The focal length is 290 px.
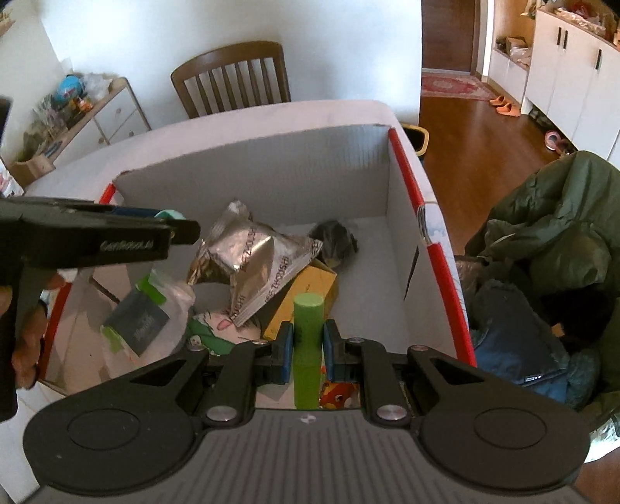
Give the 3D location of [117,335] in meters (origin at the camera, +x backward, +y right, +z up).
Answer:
(-0.194, -0.155, -0.062)

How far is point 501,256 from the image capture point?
20.75 inches

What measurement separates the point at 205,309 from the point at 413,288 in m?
0.160

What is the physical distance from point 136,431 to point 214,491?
0.89 inches

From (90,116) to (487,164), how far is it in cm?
200.2

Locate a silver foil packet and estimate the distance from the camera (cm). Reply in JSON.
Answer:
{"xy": [248, 267], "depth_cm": 22.4}

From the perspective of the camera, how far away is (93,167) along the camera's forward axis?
1.717 ft

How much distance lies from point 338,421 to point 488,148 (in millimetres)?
1959

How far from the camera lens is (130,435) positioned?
0.042 m

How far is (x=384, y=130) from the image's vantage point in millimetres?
215

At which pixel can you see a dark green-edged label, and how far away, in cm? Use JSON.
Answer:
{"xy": [143, 321], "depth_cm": 20.2}

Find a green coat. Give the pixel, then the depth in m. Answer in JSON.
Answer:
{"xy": [550, 240], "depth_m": 0.407}

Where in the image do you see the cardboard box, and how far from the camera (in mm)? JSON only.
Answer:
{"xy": [271, 174], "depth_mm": 255}

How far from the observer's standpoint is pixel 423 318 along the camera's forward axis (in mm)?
176

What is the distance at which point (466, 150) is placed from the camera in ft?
4.862

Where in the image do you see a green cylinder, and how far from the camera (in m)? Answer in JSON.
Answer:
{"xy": [307, 349], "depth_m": 0.129}

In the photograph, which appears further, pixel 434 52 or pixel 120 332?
pixel 434 52

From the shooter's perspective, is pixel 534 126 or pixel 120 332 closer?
pixel 120 332

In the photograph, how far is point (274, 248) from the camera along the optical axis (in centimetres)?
23.3

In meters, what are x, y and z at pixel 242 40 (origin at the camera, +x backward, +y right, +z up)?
(-0.893, -0.256, 0.868)

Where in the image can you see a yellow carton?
(310,287)

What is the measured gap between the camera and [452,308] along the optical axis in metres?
0.126

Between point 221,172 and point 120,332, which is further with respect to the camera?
point 221,172
